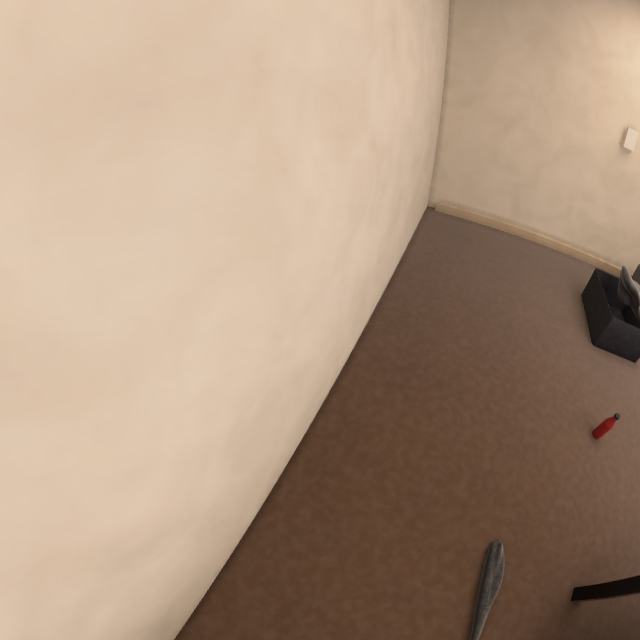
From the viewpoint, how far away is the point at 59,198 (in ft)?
0.82

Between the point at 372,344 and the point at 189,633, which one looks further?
the point at 372,344

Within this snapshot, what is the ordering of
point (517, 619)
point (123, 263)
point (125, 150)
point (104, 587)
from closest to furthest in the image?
point (125, 150), point (123, 263), point (104, 587), point (517, 619)

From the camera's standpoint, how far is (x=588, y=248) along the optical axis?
2.51 m

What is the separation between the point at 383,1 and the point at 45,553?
1686 millimetres

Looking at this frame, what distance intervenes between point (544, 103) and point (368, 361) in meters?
2.76

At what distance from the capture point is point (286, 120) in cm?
57.4

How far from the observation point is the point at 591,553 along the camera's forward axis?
86.2 cm

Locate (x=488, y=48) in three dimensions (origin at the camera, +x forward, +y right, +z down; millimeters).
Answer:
(1821, 1466, -2362)

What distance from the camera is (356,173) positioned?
1027mm

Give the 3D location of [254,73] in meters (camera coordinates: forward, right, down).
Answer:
(0.436, -0.113, -0.426)

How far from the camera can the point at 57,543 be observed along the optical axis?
310 millimetres

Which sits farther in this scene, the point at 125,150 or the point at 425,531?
the point at 425,531

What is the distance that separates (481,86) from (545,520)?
3.25m

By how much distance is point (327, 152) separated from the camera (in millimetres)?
785

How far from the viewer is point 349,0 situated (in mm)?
560

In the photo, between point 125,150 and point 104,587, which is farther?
point 104,587

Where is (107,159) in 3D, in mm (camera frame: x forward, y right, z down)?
(287, -249, -188)

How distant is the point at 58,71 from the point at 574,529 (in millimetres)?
2124

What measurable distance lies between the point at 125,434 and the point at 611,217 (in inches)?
151.99

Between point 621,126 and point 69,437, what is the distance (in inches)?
149.89

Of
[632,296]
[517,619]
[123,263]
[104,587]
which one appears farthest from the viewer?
[632,296]

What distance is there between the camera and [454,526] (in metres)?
1.11
